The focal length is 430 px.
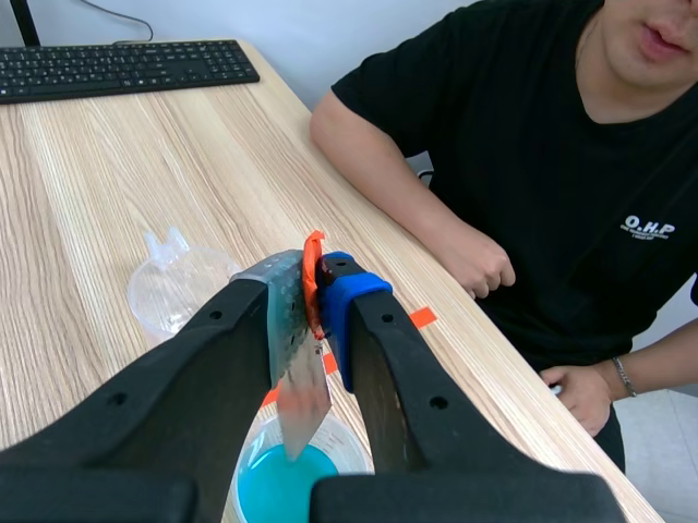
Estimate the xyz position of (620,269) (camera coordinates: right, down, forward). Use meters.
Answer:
(0.346, 0.014, 0.555)

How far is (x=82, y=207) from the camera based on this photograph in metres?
0.487

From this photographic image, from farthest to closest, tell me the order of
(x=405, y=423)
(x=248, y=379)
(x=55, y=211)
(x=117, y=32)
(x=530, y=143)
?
(x=117, y=32)
(x=530, y=143)
(x=55, y=211)
(x=248, y=379)
(x=405, y=423)

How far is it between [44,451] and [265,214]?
0.508m

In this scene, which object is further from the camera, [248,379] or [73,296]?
[73,296]

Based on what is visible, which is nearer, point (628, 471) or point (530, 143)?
point (530, 143)

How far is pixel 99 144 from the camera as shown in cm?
55.7

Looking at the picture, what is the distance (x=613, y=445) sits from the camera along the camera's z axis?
24.57 inches

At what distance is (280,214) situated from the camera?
55.6cm

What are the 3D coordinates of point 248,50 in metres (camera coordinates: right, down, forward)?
(-0.203, -0.392, 0.796)

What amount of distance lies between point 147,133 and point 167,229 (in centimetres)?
18.3

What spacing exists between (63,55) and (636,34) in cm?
75.7

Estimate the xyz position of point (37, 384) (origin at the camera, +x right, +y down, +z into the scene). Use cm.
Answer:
(-27.5, 10.8, 36.3)

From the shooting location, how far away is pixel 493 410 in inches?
17.90

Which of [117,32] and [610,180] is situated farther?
[117,32]

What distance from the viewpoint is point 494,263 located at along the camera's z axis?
54.6cm

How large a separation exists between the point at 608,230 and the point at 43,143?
722mm

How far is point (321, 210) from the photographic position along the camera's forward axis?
1.888 feet

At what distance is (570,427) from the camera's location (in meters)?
0.463

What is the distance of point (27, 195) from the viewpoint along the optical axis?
1.576 ft

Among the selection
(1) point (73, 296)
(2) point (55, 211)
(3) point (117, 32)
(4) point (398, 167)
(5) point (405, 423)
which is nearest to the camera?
(5) point (405, 423)

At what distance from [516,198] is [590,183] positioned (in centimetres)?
8.9

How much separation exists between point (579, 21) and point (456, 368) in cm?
42.3
